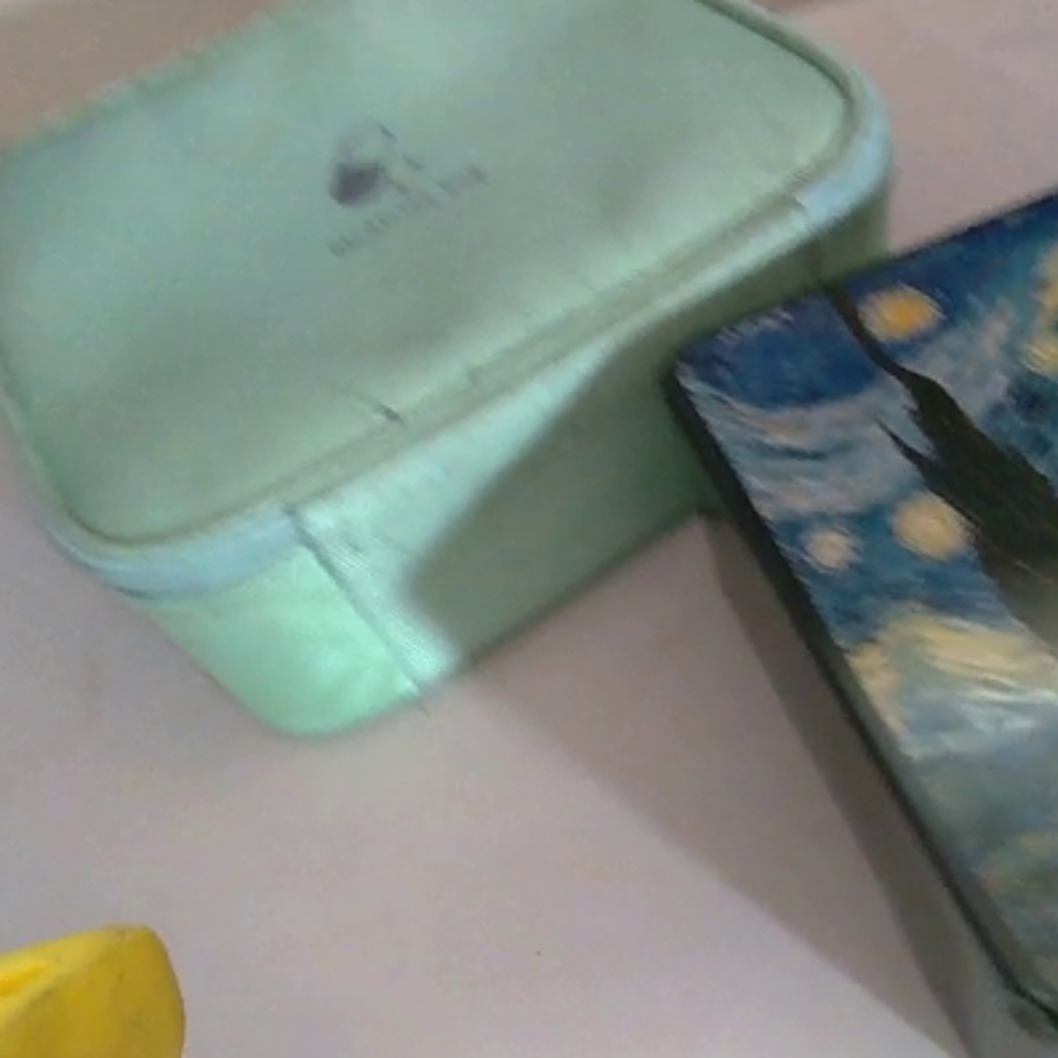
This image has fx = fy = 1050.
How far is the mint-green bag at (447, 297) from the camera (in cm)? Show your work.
True span ~ 24.4 cm
Edges: (48, 507), (862, 81)
Span in the image = sqrt((862 - 48)**2 + (507 - 81)**2) = 919 px
Distance from the camera = focal length * true span / span in the image = 1050 * 24.4 / 919 = 27.9 cm
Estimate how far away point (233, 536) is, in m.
0.242
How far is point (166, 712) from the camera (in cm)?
32.6
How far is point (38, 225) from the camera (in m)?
0.320
